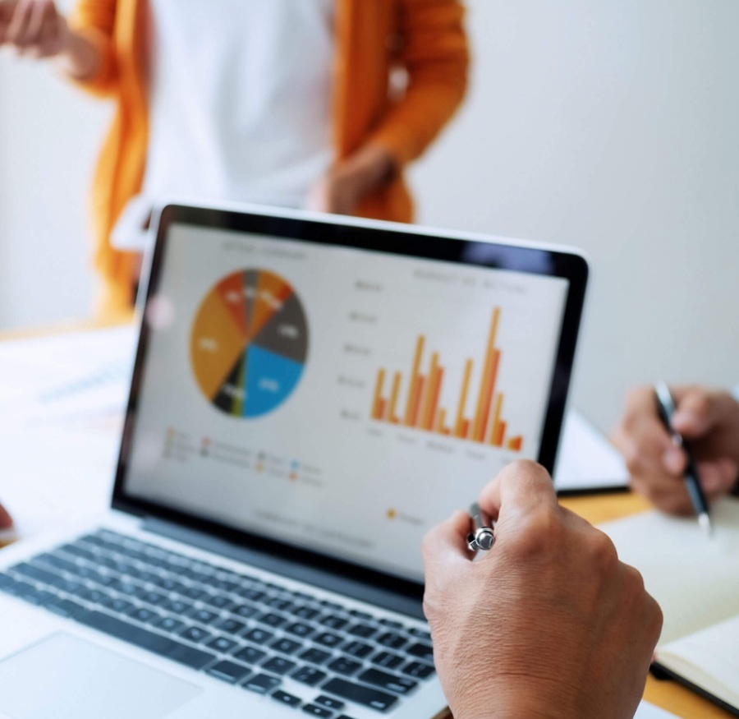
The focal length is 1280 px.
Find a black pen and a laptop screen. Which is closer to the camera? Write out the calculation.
Black pen: at (690, 465), depth ≈ 93.9 cm
Laptop screen: at (338, 382), depth ≈ 85.4 cm
Compare the depths: 85.4 < 93.9
Closer: laptop screen
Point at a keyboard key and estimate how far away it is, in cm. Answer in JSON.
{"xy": [148, 639], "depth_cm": 74.9}
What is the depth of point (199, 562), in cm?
84.5
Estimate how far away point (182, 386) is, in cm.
90.8
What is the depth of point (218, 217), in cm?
91.3
